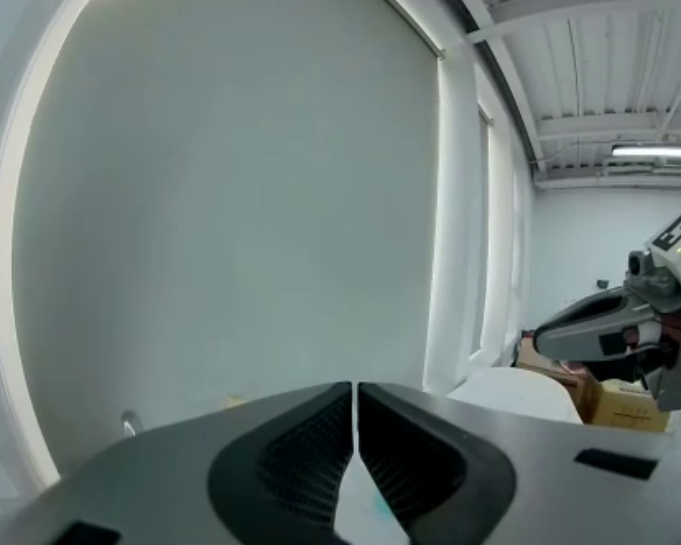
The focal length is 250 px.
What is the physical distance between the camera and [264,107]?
0.535 metres

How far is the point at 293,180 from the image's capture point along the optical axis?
2.044ft

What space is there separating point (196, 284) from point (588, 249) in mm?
3993

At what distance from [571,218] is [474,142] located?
273.5 centimetres

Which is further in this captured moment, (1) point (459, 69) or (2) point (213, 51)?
(1) point (459, 69)

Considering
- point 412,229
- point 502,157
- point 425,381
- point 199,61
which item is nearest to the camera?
point 199,61

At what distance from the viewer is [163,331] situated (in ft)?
1.492

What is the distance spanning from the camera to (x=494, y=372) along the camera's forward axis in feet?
3.869

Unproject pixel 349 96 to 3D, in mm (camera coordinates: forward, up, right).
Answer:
(708, 579, 21)

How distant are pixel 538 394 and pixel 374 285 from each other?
981mm

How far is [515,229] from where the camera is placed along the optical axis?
2122 millimetres

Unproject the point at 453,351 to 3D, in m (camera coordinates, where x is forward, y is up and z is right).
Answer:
(1.172, -0.413, 0.572)

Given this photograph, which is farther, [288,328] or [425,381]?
[425,381]

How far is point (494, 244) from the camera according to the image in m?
1.747

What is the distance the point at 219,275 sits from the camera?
1.728ft

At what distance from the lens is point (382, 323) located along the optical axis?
37.13 inches

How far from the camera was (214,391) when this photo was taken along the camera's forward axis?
53.5 centimetres

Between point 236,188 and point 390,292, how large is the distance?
66.4cm

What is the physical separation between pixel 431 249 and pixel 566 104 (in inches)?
86.40

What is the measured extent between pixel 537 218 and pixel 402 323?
3.160 metres

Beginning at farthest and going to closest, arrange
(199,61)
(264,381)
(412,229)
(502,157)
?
1. (502,157)
2. (412,229)
3. (264,381)
4. (199,61)

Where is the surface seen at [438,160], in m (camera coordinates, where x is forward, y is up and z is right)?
(1.132, 0.571, 0.493)
